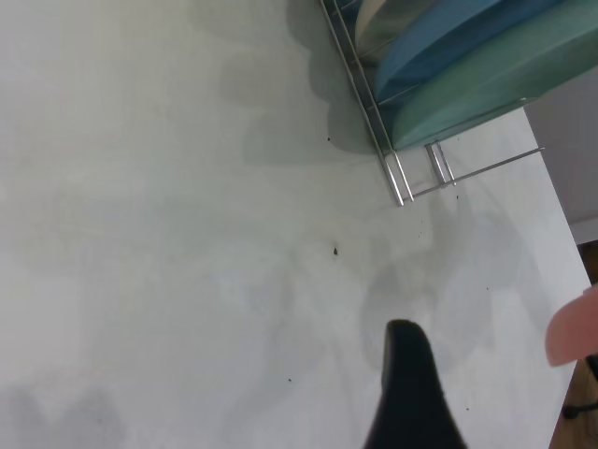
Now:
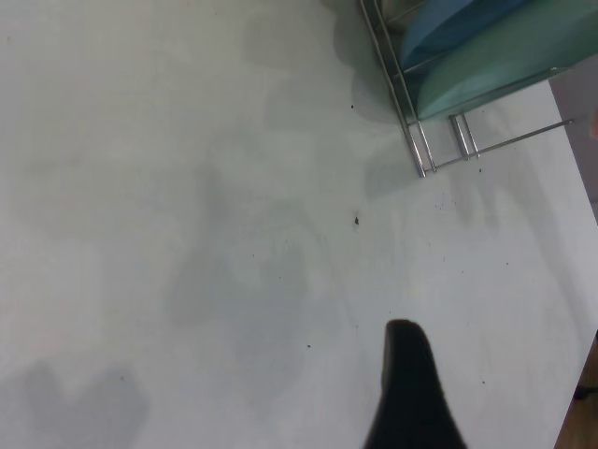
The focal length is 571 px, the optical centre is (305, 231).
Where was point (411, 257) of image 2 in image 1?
[391, 286]
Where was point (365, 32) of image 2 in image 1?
[340, 66]
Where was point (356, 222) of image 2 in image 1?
[335, 253]
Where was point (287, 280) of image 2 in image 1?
[266, 313]
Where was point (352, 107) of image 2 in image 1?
[329, 139]
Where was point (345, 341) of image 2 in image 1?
[326, 373]
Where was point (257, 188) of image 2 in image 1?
[234, 222]
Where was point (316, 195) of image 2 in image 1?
[294, 226]
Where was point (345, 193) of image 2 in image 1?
[323, 224]
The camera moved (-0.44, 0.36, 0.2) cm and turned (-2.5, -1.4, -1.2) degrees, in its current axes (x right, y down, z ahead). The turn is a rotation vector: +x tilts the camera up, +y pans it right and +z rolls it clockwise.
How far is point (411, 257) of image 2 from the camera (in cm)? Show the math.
In image 1: (391, 286)
Lens distortion: small
Without the rotation = (391, 286) rotated by (2.5, 1.4, 1.2) degrees = (404, 263)
Parallax in x = 404 - 411 = -7 px, too small to triangulate
Estimated depth: about 37.8 cm
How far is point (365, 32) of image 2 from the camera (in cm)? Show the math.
In image 1: (340, 66)
Lens distortion: small
Without the rotation = (340, 66) rotated by (2.5, 1.4, 1.2) degrees = (358, 39)
Parallax in x = 358 - 365 = -7 px, too small to triangulate
Estimated depth: about 39.6 cm
